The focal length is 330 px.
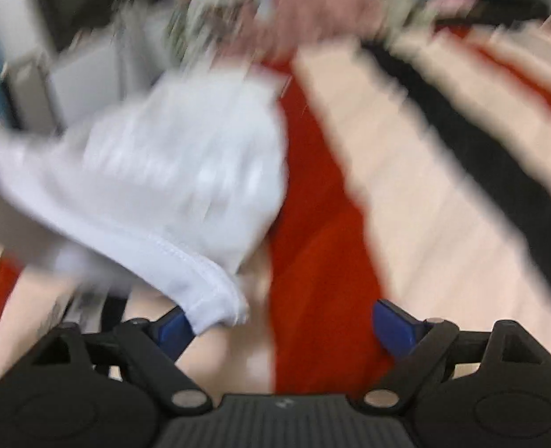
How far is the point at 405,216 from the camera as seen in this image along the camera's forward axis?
256mm

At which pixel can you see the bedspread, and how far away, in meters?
(414, 200), 0.269 meters

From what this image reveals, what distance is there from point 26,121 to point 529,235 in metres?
1.36

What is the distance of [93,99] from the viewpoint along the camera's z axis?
1.48 metres

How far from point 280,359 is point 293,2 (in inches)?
40.34

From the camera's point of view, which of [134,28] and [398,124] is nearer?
[398,124]

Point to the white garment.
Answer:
[175, 173]

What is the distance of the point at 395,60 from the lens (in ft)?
1.60

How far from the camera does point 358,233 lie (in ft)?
0.81

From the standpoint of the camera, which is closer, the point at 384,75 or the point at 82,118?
the point at 384,75

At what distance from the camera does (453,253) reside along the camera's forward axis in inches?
8.71

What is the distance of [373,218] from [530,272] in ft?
0.44

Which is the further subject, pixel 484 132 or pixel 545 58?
pixel 545 58

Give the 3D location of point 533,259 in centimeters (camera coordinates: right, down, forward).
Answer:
(19.5, 2.6, 19.2)

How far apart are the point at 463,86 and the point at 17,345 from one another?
640 mm

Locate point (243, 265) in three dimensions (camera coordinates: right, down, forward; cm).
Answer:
(-2.3, 2.9, 23.5)

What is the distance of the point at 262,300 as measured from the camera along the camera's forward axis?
0.22 meters

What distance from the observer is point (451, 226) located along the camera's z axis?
24.1 cm

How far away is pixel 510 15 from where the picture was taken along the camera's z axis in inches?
29.53
